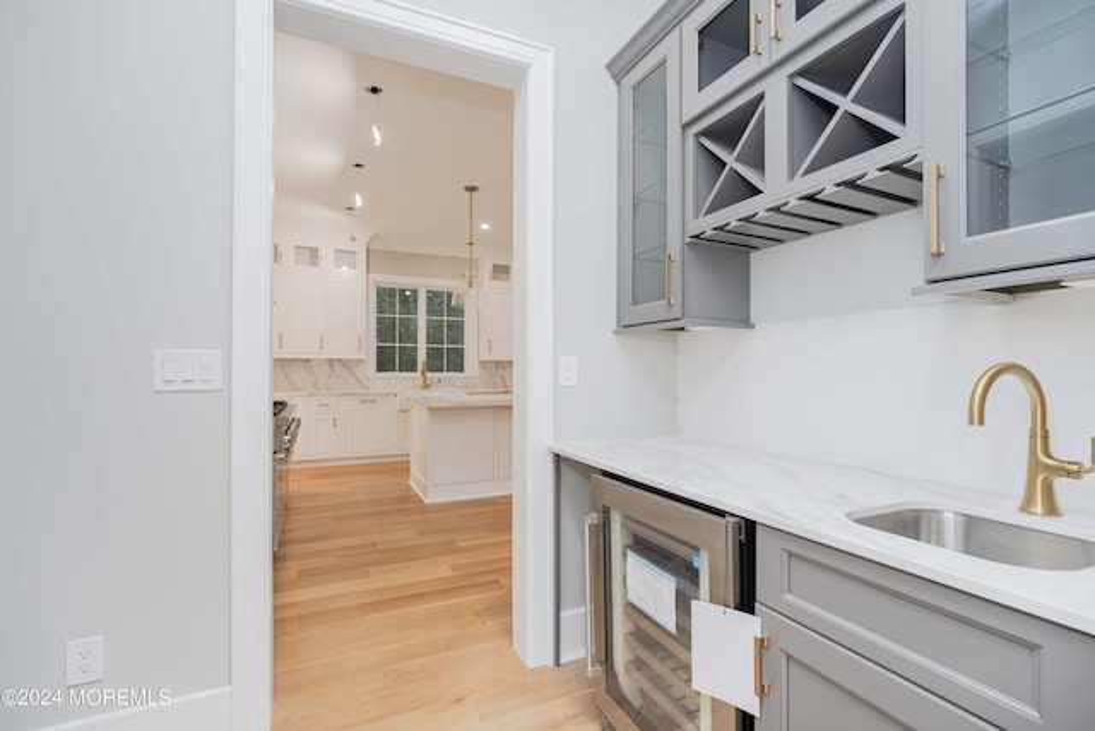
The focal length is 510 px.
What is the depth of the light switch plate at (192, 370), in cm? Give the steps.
Endpoints: (153, 370), (223, 370)
Physical size ≈ 21.1 cm
Apparent size = 223 - 153 = 70 px
Distance from the camera = focal length * physical size / apparent size = 510 * 21.1 / 70 = 153.7 cm
